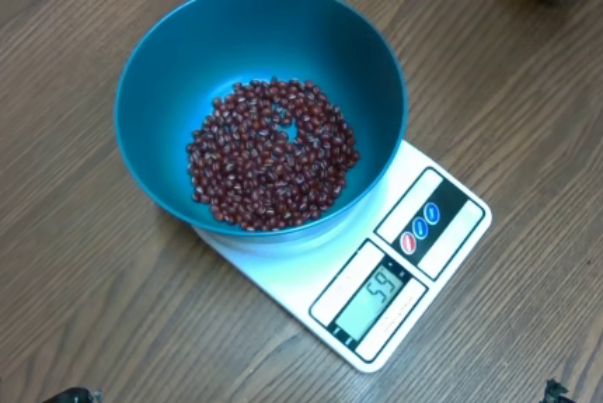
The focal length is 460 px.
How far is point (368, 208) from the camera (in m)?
0.32
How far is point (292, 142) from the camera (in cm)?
31.7
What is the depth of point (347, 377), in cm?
31.3
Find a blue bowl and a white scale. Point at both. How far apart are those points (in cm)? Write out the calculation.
Blue bowl: at (225, 42), depth ≈ 30.6 cm
White scale: at (355, 273), depth ≈ 31.3 cm
Difference in the image plane ≈ 17.9 cm
Depth difference = 31.3 − 30.6 = 0.7 cm
Distance = √(difference in the image plane² + depth difference²) = √(17.9² + 0.7²) = 17.9 cm
